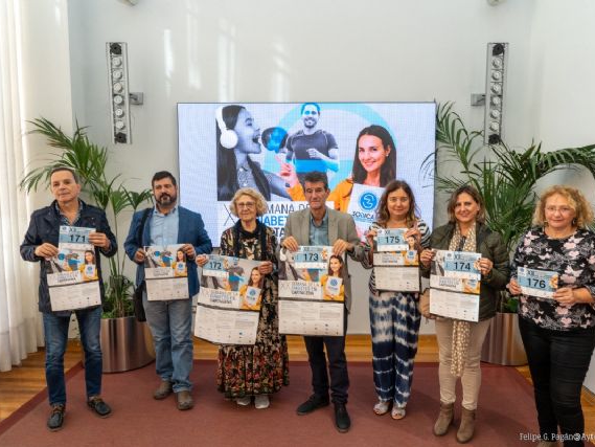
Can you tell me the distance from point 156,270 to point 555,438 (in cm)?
257

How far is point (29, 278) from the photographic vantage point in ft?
14.0

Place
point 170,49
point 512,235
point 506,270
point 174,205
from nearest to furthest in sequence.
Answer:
point 506,270, point 174,205, point 512,235, point 170,49

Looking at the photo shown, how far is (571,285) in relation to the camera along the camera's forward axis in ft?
7.35

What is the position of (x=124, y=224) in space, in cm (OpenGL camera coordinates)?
(-172, -1, -473)

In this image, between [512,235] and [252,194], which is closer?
[252,194]

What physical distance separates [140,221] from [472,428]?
97.1 inches

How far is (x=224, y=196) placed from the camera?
461 cm

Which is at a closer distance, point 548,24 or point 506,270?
point 506,270

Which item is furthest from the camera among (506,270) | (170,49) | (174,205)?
(170,49)

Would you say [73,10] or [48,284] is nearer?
[48,284]

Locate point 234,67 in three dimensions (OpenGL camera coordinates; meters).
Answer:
(-0.61, 1.51, -4.55)

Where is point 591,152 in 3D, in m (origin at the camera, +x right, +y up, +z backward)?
(2.06, 0.50, -3.25)

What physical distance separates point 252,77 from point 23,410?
3314 mm

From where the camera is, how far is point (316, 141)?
4568 millimetres

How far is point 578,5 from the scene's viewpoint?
371 cm

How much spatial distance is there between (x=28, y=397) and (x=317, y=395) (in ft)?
6.92

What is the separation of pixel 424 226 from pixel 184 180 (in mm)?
2586

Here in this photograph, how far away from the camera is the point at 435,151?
4530 mm

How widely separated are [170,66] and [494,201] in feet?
10.6

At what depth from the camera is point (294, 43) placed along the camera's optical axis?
4533 millimetres

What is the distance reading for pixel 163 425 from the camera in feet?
9.82

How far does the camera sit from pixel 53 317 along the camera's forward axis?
114 inches
